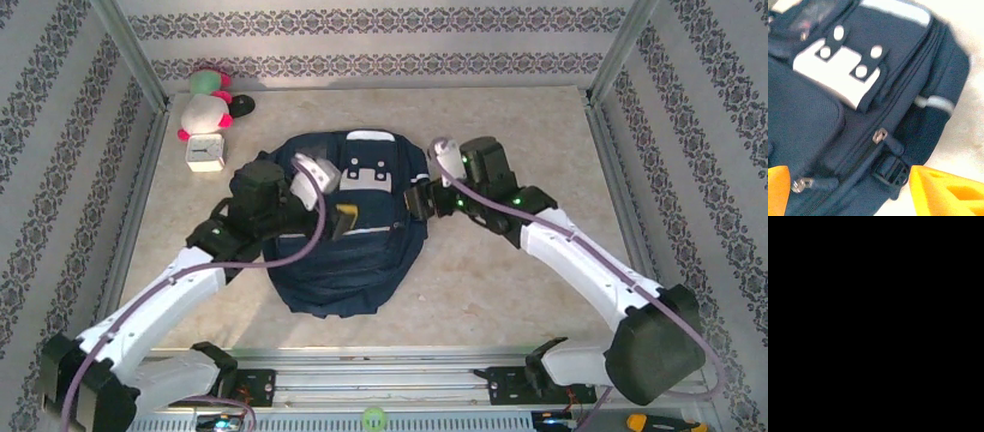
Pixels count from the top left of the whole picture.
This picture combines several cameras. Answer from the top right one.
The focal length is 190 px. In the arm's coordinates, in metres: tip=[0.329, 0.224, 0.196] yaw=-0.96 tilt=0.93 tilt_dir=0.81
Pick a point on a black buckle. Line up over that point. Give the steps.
Black buckle: at (891, 171)
Going straight down, the gripper lands at: (878, 185)
Gap right in the picture ≈ 0.016 m
Gap up in the picture ≈ 0.014 m
Picture right, in the arm's axes = (cos(yaw), sin(yaw)) = (cos(-0.96), sin(-0.96)) = (0.574, -0.819)
Picture up, in the arm's axes = (-sin(yaw), cos(yaw)) = (0.819, 0.574)
Move = gap right · picture right + gap up · picture up = 0.016 · (0.574, -0.819) + 0.014 · (0.819, 0.574) = (0.021, -0.005) m
New position = tip + move = (0.329, 0.224) + (0.021, -0.005) = (0.350, 0.219) m
Distance to move = √(0.021² + (-0.005)²) = 0.022 m
Lined up already (within 0.02 m)? 0.022 ≥ 0.02, so no
